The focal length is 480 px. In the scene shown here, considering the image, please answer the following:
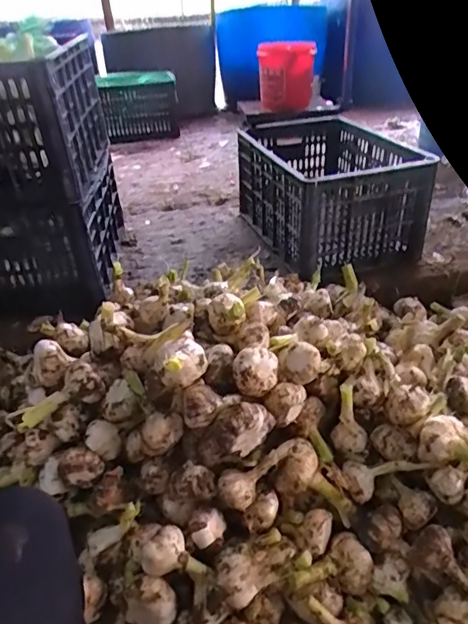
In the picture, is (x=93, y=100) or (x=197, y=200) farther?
(x=197, y=200)

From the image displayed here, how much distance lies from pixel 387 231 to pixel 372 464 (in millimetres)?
625

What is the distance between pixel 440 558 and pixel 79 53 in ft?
3.464

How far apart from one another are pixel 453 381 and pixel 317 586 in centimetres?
30.0

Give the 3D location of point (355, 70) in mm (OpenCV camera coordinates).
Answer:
(616, -1227, 2428)

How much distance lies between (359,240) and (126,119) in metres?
1.877

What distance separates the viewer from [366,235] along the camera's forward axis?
1.027 m

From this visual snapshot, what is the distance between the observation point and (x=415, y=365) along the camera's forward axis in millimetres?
672

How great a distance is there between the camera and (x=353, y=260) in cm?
104.2

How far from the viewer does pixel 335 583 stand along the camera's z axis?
49.0cm

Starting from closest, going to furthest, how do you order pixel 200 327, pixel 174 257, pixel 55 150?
pixel 200 327 → pixel 55 150 → pixel 174 257

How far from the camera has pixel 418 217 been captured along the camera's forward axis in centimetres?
104.1

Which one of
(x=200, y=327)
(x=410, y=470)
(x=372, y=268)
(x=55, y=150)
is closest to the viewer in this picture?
(x=410, y=470)

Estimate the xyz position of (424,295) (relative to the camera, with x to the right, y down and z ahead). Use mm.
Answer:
(428, -38, 1075)

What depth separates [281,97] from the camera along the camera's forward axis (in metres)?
2.371

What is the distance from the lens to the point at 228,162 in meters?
1.955

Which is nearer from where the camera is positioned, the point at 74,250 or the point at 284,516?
the point at 284,516

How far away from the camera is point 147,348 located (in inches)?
22.06

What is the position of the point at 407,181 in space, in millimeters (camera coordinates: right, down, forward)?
(356, -268, 979)

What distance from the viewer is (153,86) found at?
8.184 feet

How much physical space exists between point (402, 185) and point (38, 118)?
715 millimetres

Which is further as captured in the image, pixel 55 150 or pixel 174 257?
pixel 174 257

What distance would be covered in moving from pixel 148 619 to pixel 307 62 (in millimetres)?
2430
